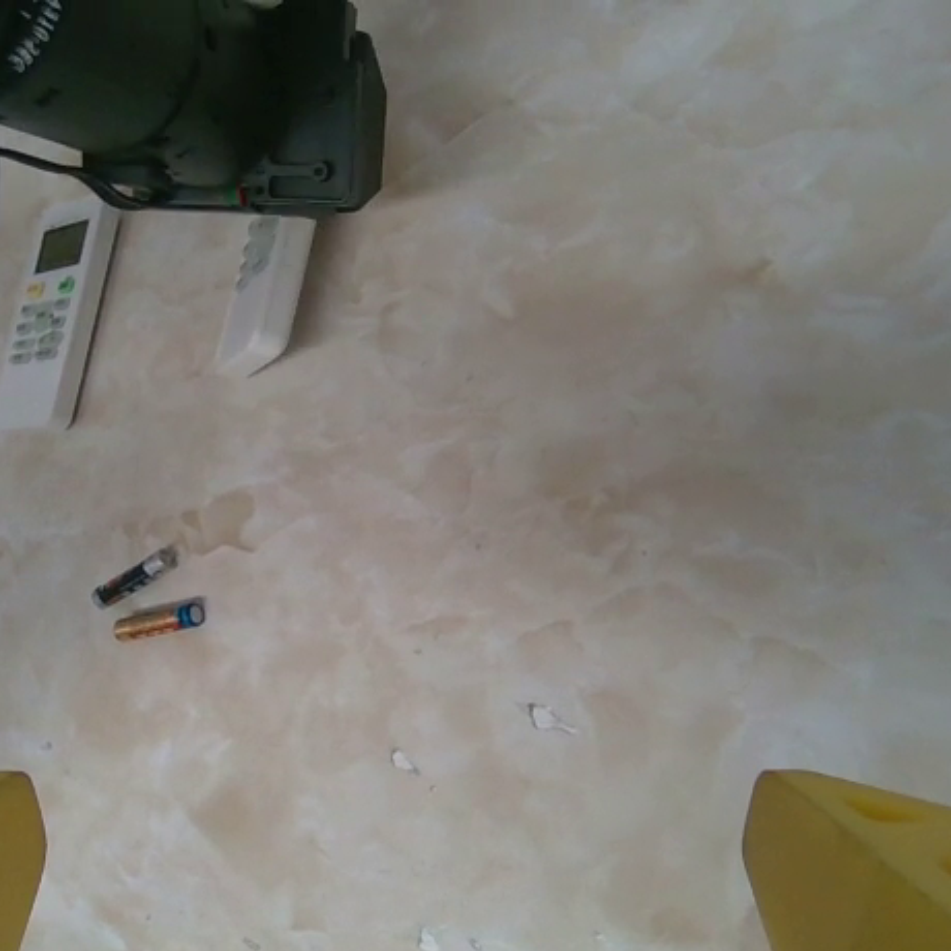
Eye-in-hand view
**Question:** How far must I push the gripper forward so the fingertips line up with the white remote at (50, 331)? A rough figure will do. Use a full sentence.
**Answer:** The forward distance from the fingertips along the approach axis to the white remote at (50, 331) is 34 centimeters.

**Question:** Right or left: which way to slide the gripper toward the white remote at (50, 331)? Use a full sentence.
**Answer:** Compared with the jaws, the white remote at (50, 331) is off to the left.

